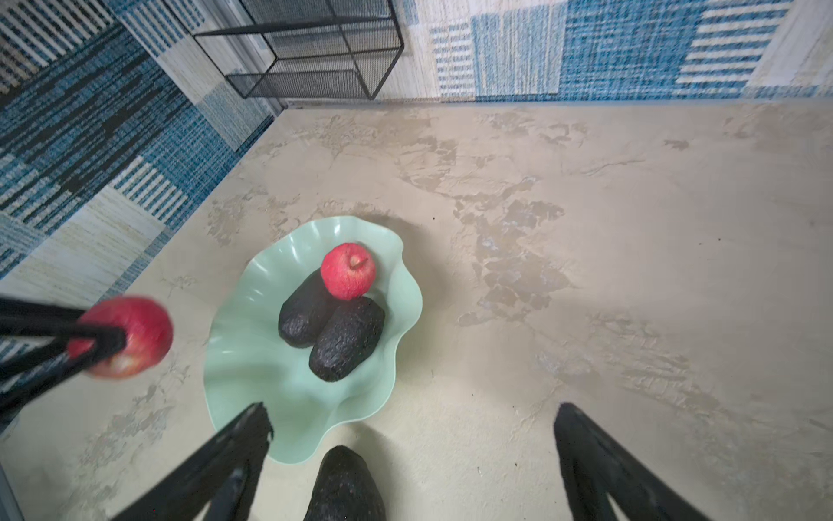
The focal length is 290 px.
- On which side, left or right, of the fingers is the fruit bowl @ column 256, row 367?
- left
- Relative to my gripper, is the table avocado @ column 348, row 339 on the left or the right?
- left
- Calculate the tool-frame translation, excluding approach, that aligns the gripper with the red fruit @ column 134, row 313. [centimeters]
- left by 20.1 cm, down by 4.4 cm
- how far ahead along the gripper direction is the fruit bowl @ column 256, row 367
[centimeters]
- around 17.0 cm
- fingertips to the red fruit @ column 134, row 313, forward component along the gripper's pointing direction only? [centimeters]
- around 11.4 cm
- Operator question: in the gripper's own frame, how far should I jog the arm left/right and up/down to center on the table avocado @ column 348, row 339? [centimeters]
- left by 5.7 cm, down by 10.3 cm
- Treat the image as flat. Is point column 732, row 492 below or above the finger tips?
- below
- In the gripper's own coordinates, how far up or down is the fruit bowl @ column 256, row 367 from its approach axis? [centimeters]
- down by 15.3 cm
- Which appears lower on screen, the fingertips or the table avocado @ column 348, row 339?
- the fingertips
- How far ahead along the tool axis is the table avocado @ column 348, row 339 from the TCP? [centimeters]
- around 15.5 cm
